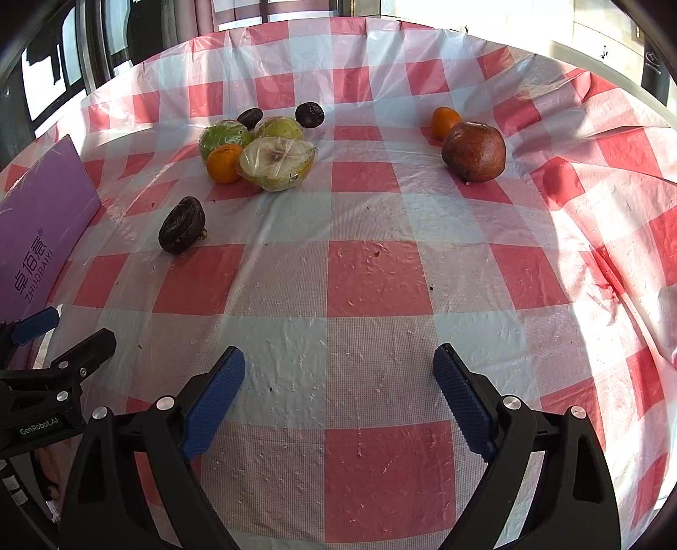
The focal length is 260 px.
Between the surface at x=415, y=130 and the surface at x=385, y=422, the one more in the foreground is the surface at x=385, y=422.
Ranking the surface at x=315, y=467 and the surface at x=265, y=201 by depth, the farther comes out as the surface at x=265, y=201.
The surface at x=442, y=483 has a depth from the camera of 8.1 centimeters.
